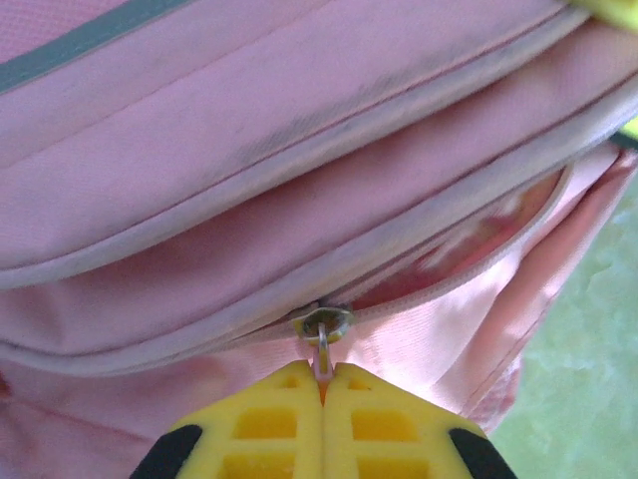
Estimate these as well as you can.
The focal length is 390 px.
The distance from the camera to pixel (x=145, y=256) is 8 cm.
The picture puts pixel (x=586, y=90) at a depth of 8 cm.
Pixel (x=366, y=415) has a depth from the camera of 7 cm.
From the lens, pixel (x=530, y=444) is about 22 cm away.
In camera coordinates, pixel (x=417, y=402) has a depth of 7 cm.
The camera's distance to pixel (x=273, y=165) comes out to 8 cm.
